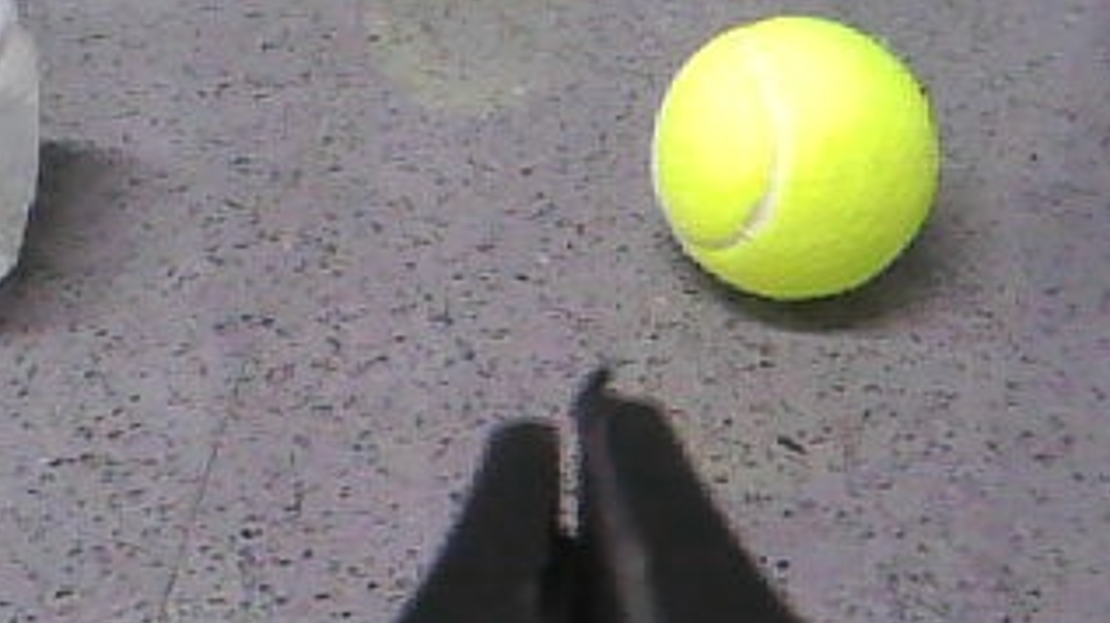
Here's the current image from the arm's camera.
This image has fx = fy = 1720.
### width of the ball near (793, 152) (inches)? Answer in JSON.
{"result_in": 2.6}

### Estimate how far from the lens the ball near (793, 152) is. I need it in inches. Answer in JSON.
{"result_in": 14.9}

